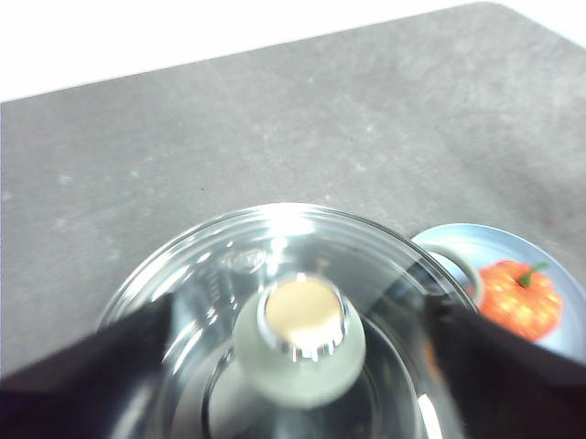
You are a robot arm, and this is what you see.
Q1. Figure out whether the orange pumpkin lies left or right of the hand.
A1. right

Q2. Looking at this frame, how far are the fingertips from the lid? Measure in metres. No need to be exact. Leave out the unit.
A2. 0.07

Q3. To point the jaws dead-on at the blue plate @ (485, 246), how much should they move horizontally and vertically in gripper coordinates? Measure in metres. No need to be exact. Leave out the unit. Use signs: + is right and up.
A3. 0.21, -0.12

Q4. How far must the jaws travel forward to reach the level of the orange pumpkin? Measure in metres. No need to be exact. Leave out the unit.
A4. 0.21

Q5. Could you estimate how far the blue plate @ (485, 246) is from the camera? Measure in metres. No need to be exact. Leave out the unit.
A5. 0.47

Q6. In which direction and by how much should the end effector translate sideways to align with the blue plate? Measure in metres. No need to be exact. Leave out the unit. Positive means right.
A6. 0.21

